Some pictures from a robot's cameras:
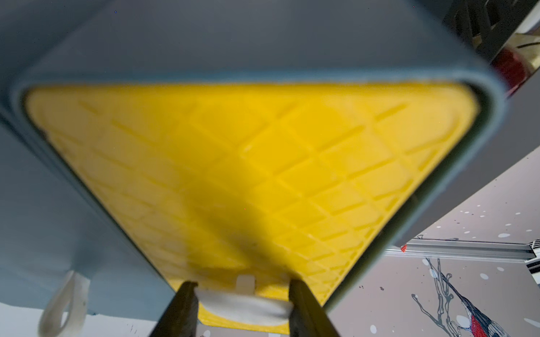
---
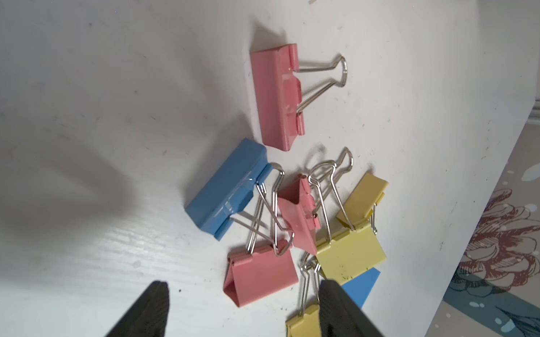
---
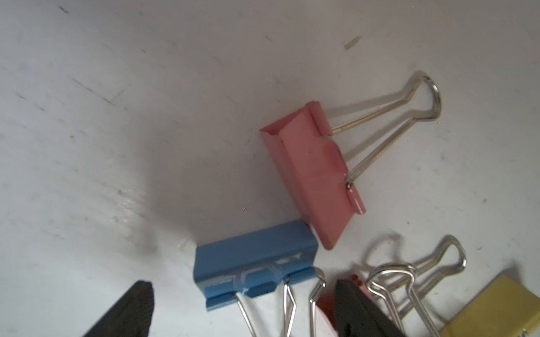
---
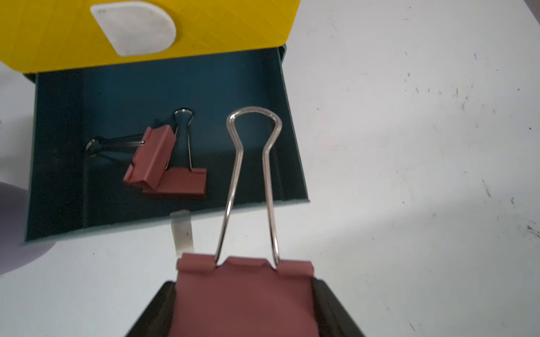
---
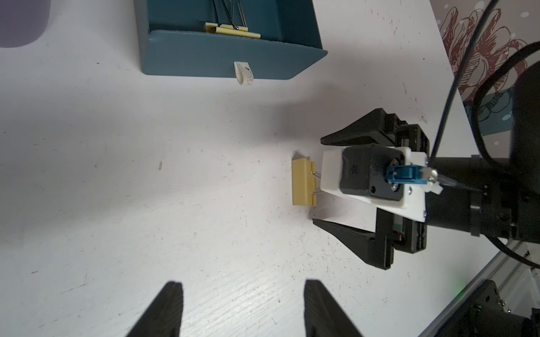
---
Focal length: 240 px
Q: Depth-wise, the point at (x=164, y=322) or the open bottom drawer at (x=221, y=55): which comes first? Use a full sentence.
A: Between the point at (x=164, y=322) and the open bottom drawer at (x=221, y=55), the lens is nearest to the point at (x=164, y=322).
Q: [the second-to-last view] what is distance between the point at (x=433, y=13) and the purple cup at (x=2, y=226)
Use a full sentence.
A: Taking depth into account, the point at (x=433, y=13) and the purple cup at (x=2, y=226) are 596 mm apart.
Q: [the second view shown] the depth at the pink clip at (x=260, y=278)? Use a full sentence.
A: The pink clip at (x=260, y=278) lies at roughly 165 mm from the camera.
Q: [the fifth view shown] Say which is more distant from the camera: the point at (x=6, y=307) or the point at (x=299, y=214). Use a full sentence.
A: Between the point at (x=6, y=307) and the point at (x=299, y=214), the more distant from the lens is the point at (x=299, y=214).
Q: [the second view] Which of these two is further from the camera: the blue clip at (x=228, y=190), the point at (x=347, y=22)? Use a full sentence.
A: Ranking the blue clip at (x=228, y=190) and the point at (x=347, y=22) by depth, the farther comes out as the point at (x=347, y=22).
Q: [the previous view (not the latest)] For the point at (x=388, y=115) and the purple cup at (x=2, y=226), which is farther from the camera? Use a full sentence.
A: Between the point at (x=388, y=115) and the purple cup at (x=2, y=226), the greater distance from the camera belongs to the point at (x=388, y=115).
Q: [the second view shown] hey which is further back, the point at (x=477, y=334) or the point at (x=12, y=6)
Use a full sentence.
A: Comparing the point at (x=477, y=334) with the point at (x=12, y=6), the object at greater depth is the point at (x=477, y=334).
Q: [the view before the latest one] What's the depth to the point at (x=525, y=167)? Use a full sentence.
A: Looking through the camera, the point at (x=525, y=167) is about 366 mm away.
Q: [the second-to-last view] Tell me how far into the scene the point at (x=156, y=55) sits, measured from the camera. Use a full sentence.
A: The camera sees the point at (x=156, y=55) at a depth of 147 mm.
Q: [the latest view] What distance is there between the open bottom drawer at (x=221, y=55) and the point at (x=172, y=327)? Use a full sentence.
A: Taking depth into account, the open bottom drawer at (x=221, y=55) and the point at (x=172, y=327) are 201 mm apart.
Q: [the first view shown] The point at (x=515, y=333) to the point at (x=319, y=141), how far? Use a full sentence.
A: The distance from the point at (x=515, y=333) to the point at (x=319, y=141) is 956 mm.
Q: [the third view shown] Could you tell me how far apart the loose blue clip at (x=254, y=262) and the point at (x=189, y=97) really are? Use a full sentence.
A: The 3D distance between the loose blue clip at (x=254, y=262) and the point at (x=189, y=97) comes to 69 mm.
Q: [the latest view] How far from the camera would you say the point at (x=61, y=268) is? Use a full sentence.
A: Looking through the camera, the point at (x=61, y=268) is about 170 mm away.
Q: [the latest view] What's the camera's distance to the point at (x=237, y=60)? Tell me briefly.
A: The point at (x=237, y=60) is at a depth of 234 mm.
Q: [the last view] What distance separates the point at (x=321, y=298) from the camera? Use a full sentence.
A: The distance from the camera to the point at (x=321, y=298) is 86 mm.
